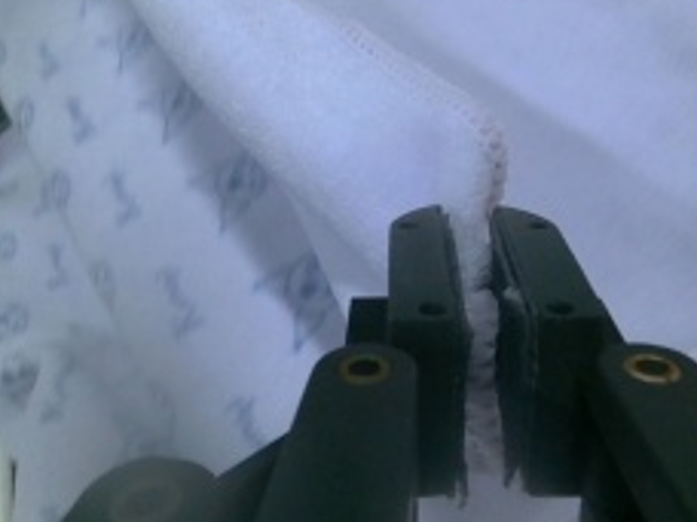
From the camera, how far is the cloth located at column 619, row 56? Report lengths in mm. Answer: 194 mm.
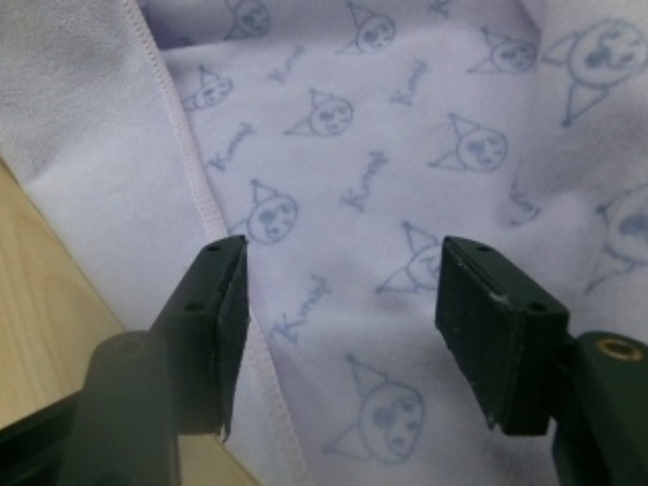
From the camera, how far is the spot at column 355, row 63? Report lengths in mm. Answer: 191 mm.
